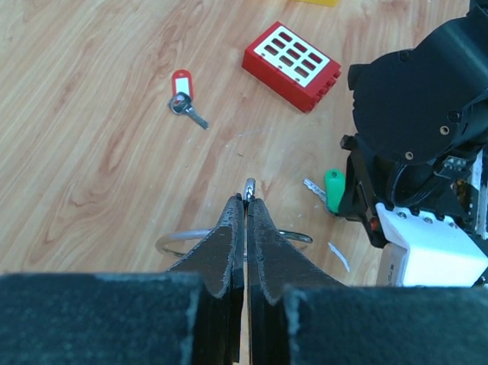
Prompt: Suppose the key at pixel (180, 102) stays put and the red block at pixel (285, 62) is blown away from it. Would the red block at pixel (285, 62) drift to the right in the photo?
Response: yes

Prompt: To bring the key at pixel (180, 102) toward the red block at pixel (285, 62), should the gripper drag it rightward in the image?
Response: yes

